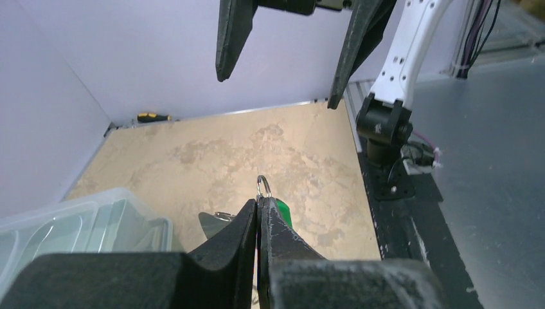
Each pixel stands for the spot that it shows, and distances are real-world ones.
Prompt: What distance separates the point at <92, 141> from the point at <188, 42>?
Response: ~42.2 cm

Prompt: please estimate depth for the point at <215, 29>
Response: ~68.0 cm

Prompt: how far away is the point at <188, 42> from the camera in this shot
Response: ~70.7 cm

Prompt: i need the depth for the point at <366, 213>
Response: ~49.6 cm

